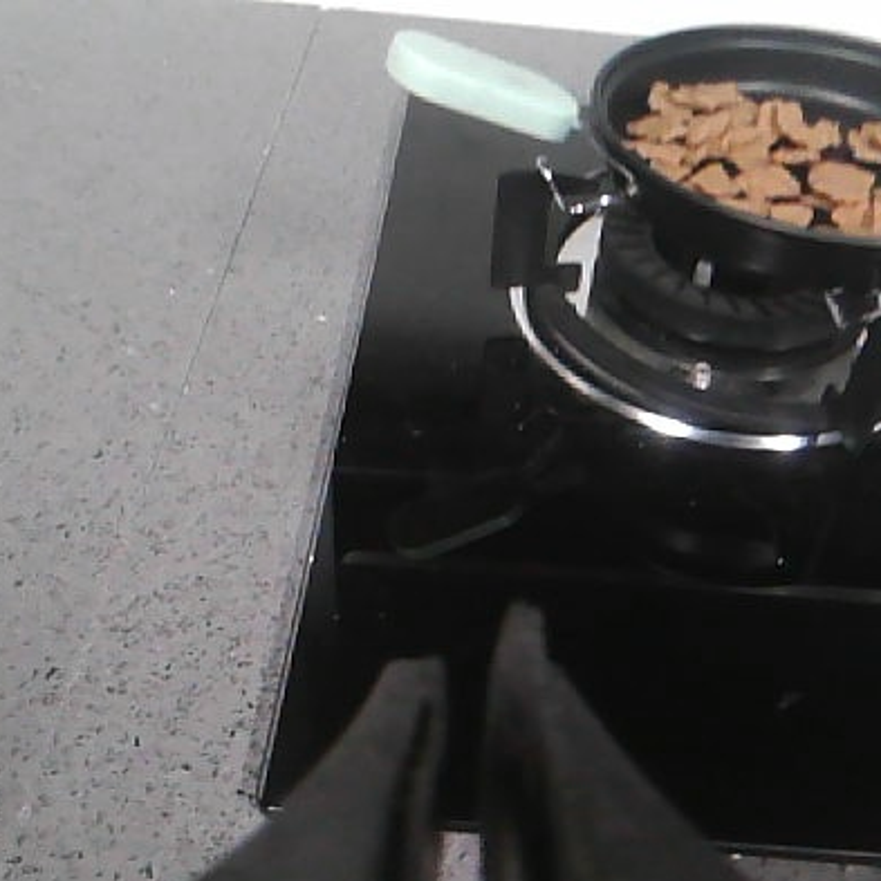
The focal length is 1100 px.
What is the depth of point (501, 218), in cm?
40.9
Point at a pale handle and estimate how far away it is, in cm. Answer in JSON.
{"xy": [480, 79], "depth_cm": 34.5}
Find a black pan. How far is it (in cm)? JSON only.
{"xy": [821, 135], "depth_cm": 42.7}
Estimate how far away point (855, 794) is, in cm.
30.4
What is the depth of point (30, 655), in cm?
32.3
